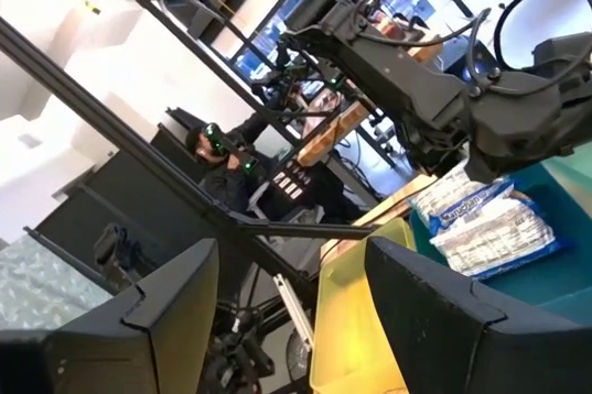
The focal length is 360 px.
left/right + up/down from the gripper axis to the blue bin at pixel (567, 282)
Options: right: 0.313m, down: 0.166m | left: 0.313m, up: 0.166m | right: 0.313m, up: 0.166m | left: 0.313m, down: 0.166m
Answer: right: 0.313m, down: 0.166m
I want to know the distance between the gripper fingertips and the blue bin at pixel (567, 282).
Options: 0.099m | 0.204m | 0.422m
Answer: 0.422m
